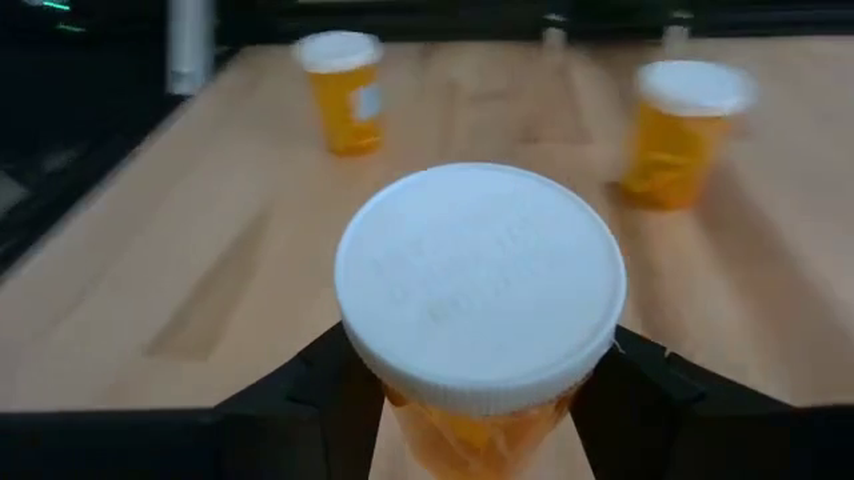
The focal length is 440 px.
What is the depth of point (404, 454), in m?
0.152
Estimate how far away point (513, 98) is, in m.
0.335
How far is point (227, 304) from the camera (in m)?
0.204
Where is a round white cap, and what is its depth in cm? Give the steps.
Pixel: (336, 51)
Endpoints: (294, 52), (380, 52)
Size in the image = 380 - 294 = 86 px
True size ≈ 5.1 cm
Distance from the camera = focal length * true size / size in the image = 440 * 5.1 / 86 = 26.1 cm
